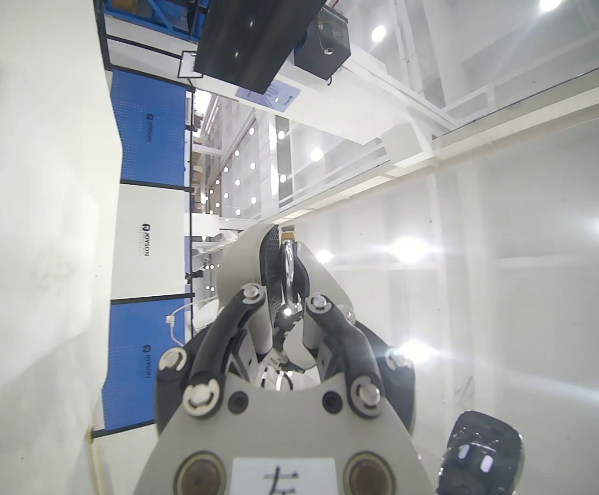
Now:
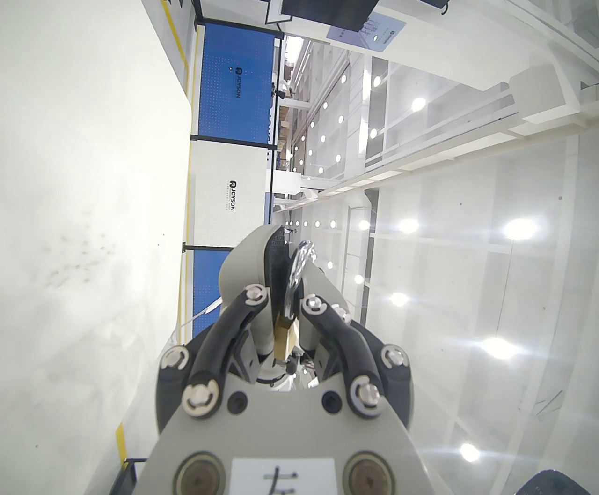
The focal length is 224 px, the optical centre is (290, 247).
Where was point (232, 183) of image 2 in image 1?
[145, 226]
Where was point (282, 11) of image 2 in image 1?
[194, 69]
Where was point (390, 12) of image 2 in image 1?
[288, 80]
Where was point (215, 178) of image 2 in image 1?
[125, 221]
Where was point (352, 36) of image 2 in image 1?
[257, 97]
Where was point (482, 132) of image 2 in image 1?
[367, 176]
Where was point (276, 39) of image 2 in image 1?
[187, 92]
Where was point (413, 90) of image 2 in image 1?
[311, 143]
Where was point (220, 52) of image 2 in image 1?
[129, 98]
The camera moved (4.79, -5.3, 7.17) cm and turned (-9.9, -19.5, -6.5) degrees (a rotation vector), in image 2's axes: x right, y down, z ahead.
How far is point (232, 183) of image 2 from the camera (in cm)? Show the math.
In image 1: (145, 226)
Lens distortion: small
Without the rotation = (145, 226) rotated by (9.9, 19.5, 6.5) degrees = (238, 181)
Shift in x = 238 - 232 = 6 px, too small to triangulate
Depth by eye ~ 303.7 cm
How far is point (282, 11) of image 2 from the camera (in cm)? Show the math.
In image 1: (194, 69)
Lens distortion: too large to triangulate
Depth by eye ~ 200.2 cm
